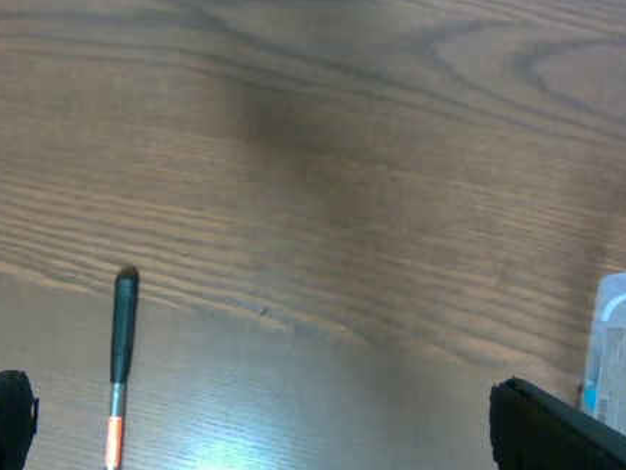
How far are the fingers' ends from the hammer at (123,337)?
289 mm
